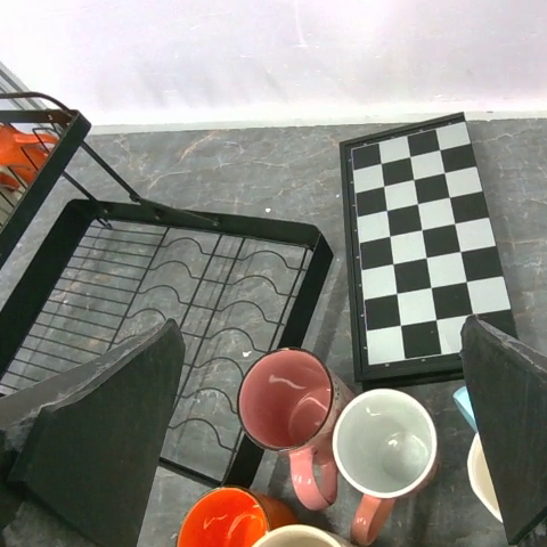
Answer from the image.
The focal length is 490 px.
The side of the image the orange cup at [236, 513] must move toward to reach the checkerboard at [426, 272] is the right.
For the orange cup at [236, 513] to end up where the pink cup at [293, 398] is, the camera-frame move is 1.9 in to the right, 3.8 in up and 1.2 in forward.
